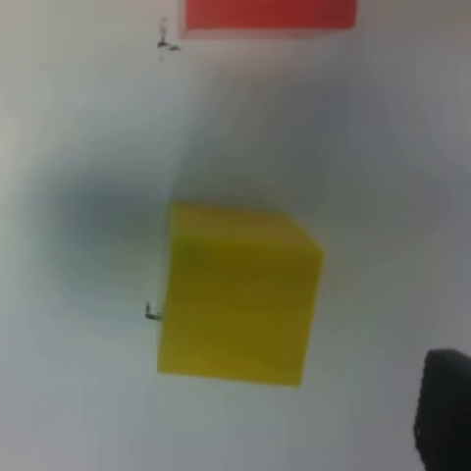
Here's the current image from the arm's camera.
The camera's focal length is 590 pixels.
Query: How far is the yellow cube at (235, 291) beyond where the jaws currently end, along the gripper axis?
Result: Around 3.7cm.
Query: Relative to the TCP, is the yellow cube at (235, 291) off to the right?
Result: Yep.
